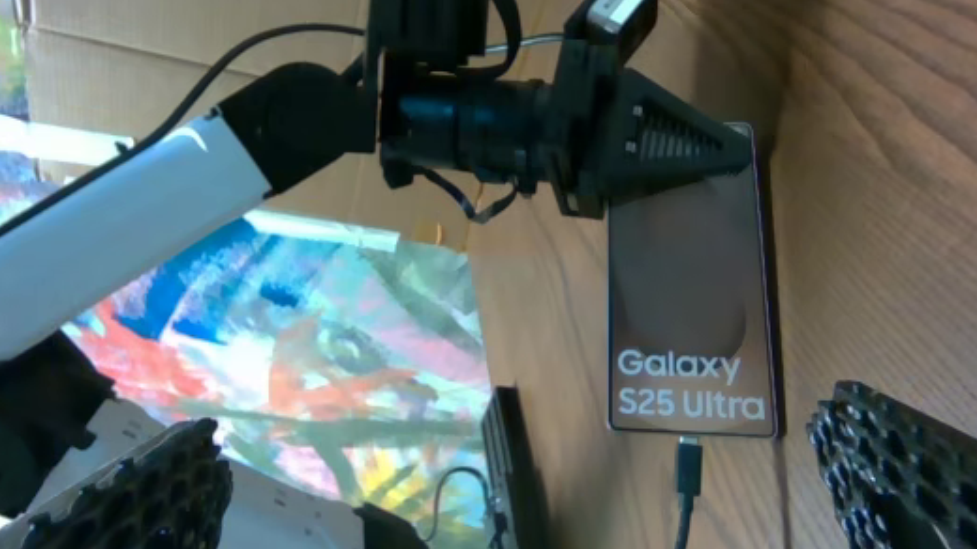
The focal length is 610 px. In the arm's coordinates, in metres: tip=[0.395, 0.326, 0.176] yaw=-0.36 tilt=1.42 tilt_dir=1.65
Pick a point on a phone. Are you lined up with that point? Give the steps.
Phone: pixel (696, 373)
Spot straight below the gripper: right of the image
Error right in the image ~ -0.131 m
Error up in the image ~ 0.100 m
Image right, in the arm's axes = (cos(yaw), sin(yaw)) = (cos(-0.36), sin(-0.36)) = (0.936, -0.352)
Image up, in the arm's axes = (-sin(yaw), cos(yaw)) = (0.352, 0.936)
Move = error right * image right + error up * image up = -0.131 * (0.936, -0.352) + 0.100 * (0.352, 0.936) = (-0.087, 0.140) m
Target = tip + move = (0.395, 0.326) + (-0.087, 0.140) = (0.308, 0.466) m
Length of the move = sqrt((-0.087)**2 + 0.140**2) = 0.165 m
Lined up (within 0.02 m)? 0.165 >= 0.02, so no
